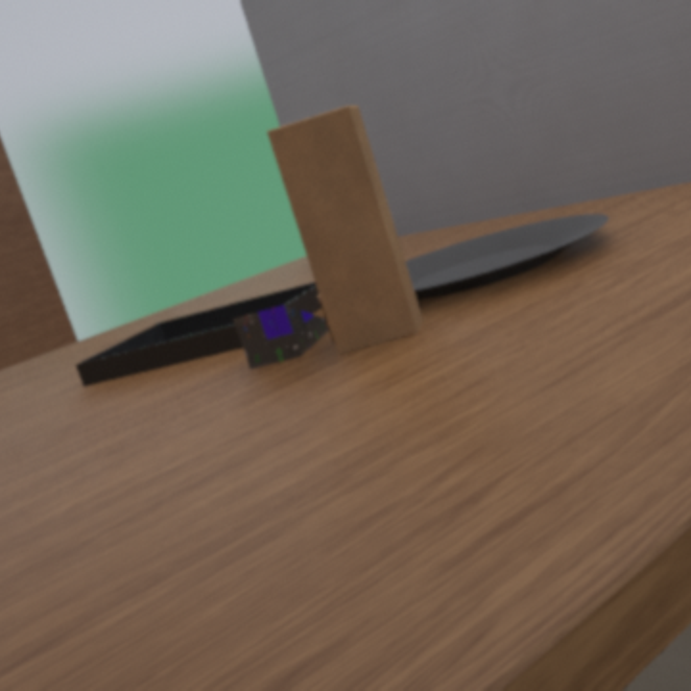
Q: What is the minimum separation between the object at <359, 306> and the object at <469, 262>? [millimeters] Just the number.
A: 39
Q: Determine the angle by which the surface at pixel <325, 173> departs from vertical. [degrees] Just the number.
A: 0
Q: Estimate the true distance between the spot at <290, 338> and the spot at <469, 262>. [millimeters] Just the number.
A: 256
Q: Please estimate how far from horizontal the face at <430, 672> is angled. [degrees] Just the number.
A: 0
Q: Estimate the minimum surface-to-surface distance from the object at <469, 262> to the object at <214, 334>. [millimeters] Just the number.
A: 51
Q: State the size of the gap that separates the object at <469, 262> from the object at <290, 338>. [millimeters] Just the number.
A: 25
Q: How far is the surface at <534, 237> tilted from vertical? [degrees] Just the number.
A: 75
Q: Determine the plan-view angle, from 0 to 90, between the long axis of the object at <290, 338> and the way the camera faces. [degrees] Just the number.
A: 18
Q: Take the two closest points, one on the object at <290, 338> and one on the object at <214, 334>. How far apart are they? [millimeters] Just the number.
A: 14
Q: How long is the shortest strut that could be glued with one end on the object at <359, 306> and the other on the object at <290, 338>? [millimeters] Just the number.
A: 36
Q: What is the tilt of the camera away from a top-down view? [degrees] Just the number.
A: 80
